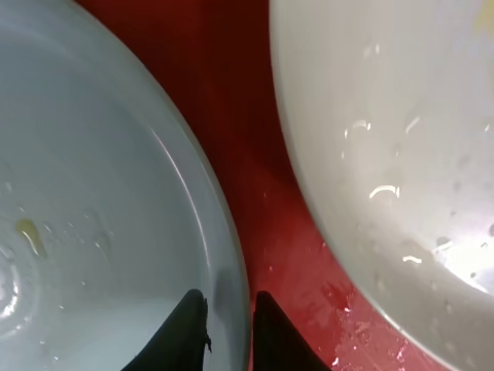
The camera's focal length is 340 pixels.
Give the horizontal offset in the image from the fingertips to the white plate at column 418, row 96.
48mm right
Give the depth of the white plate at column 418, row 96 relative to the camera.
Roughly 82mm
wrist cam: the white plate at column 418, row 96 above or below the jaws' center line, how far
57mm up
